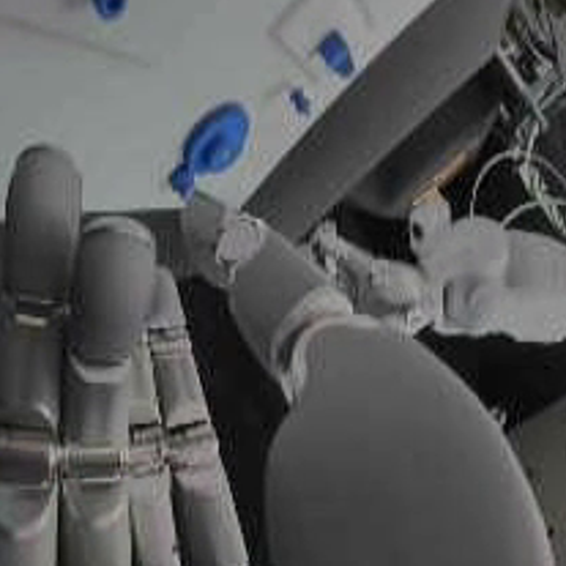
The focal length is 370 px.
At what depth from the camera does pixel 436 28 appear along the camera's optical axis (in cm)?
42.2

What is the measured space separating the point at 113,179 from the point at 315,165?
385 millimetres

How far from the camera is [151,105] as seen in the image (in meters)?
0.224

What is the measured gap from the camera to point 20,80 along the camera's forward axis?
13.9 cm

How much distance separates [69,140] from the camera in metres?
0.194

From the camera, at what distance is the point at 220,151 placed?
0.962ft

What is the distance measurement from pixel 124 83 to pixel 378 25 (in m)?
0.254

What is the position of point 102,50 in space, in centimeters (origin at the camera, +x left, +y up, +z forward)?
(8.8, 9.9, 16.4)

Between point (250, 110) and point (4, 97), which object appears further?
point (250, 110)

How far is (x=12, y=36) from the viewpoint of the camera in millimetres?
120

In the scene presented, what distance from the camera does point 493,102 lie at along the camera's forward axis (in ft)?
4.311

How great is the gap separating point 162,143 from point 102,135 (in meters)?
0.058

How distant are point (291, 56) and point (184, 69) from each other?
0.334 feet

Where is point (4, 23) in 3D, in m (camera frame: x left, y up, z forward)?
(0.109, 0.092, 0.112)

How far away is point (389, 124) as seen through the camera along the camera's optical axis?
2.119 feet

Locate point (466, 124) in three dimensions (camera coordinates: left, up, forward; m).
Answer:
(-0.736, 0.532, 1.370)

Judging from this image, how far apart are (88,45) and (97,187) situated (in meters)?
0.108

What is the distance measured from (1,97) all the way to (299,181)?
1.595 ft

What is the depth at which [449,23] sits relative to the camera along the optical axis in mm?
429
